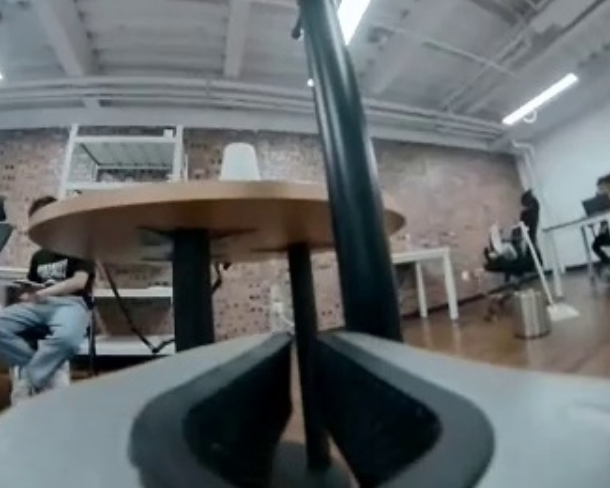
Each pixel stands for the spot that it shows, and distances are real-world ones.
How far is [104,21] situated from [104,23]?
0.019 meters

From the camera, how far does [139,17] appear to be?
161.7 centimetres

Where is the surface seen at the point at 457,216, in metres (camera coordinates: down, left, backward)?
(-0.290, -1.862, -3.266)

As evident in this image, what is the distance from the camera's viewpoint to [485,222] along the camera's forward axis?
11.204ft

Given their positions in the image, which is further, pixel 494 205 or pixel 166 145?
pixel 494 205

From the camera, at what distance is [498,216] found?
3521 millimetres

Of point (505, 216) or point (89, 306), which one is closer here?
point (89, 306)

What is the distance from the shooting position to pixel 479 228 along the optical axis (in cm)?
336.1

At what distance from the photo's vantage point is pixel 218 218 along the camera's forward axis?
15.53 inches

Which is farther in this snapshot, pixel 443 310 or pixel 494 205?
pixel 494 205

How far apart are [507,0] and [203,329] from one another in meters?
3.148

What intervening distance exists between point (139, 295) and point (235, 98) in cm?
190.6

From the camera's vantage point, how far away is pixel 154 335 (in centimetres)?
209.2

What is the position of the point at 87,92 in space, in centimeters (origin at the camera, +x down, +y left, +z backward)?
(-132.1, 199.2, -192.0)

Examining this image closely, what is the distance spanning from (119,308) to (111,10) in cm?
243.2

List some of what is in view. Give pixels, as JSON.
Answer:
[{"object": "pole", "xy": [336, 132]}]

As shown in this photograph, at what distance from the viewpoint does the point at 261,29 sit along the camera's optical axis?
196.0cm

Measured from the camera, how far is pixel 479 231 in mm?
3352
